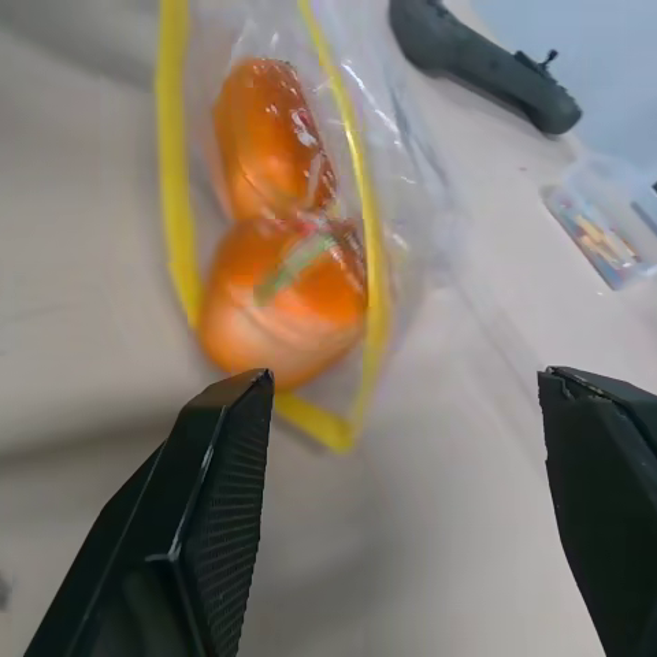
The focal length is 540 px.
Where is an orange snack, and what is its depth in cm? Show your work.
Position in the image: (278, 174)
Opposite edges: (220, 147), (316, 127)
Size in pixels = sqrt((316 - 220)^2 + (147 - 127)^2) = 98 px
Physical size: about 2.8 cm
Depth = focal length * physical size / size in pixels = 540 * 2.8 / 98 = 15.4 cm
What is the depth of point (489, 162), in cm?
39.9
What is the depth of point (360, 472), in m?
0.157
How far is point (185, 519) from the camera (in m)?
0.061
